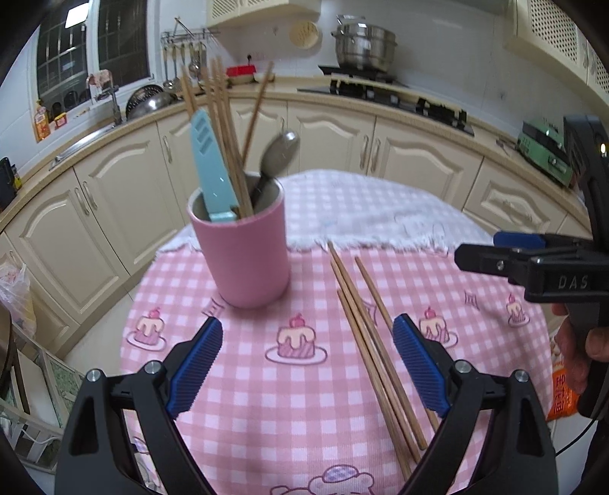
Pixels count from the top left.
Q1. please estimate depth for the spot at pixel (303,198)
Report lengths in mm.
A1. 367 mm

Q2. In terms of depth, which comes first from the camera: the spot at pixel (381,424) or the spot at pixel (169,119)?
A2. The spot at pixel (381,424)

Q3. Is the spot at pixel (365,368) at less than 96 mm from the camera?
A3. No

